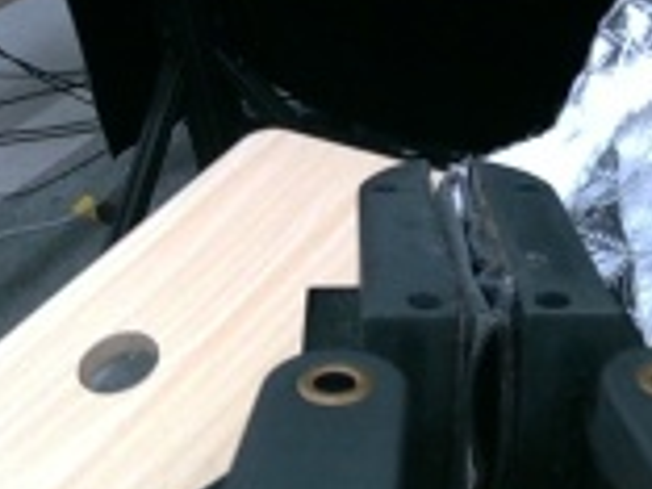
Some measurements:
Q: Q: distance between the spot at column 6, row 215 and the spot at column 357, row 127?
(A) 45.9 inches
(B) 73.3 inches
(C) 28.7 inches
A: C
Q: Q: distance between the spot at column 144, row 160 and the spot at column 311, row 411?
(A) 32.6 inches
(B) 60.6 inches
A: B
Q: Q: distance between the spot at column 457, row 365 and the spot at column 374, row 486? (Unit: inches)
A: 0.9 inches
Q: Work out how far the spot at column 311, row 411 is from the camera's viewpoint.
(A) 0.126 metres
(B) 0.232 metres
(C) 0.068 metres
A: C
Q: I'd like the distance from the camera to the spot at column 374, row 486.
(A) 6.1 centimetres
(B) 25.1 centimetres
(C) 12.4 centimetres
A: A
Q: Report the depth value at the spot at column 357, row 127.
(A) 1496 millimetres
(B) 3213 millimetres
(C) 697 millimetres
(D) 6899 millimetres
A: A
